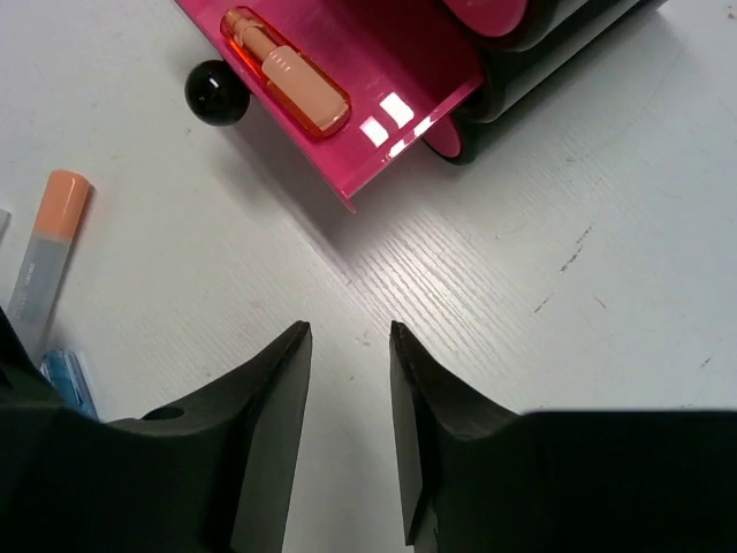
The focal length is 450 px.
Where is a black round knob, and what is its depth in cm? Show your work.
Position in the image: (219, 97)
Edges: (193, 112), (238, 76)
Apparent size = sqrt((238 - 193)^2 + (112 - 76)^2) = 58 px
Real size ≈ 2.8 cm
Depth = focal length * real size / apparent size = 450 * 2.8 / 58 = 21.7 cm
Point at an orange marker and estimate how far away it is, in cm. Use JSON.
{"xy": [67, 189], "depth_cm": 28.5}
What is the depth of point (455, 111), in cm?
22.9
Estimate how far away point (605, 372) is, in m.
0.283
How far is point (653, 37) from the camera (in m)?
0.308
